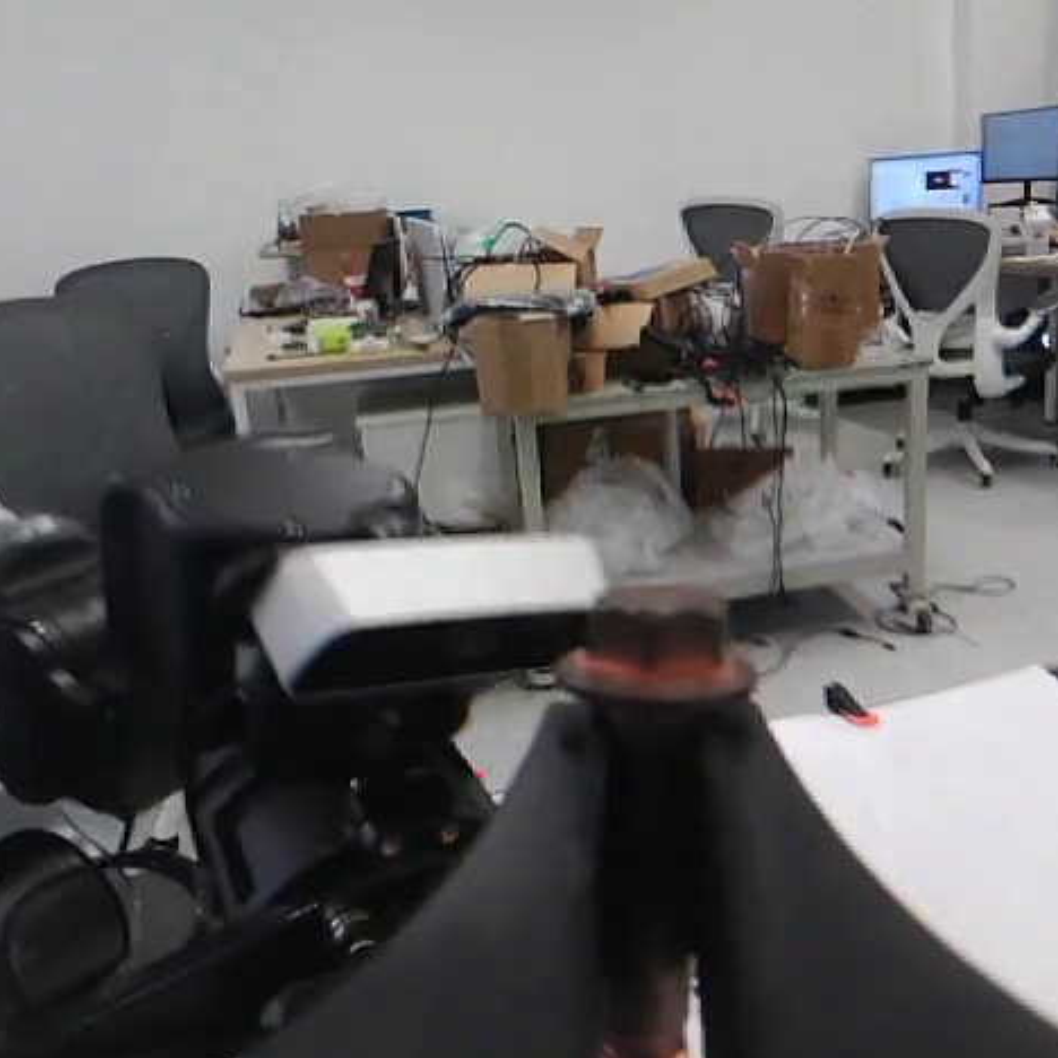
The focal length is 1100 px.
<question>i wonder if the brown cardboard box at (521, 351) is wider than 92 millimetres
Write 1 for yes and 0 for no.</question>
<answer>1</answer>
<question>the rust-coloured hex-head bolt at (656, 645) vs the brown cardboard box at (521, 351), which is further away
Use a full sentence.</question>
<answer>Of the rust-coloured hex-head bolt at (656, 645) and the brown cardboard box at (521, 351), the more distant from the viewpoint is the brown cardboard box.</answer>
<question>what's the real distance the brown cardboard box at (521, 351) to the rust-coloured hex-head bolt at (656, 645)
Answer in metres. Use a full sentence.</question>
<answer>A straight line from the brown cardboard box at (521, 351) to the rust-coloured hex-head bolt at (656, 645) would be 2.039 metres long.</answer>
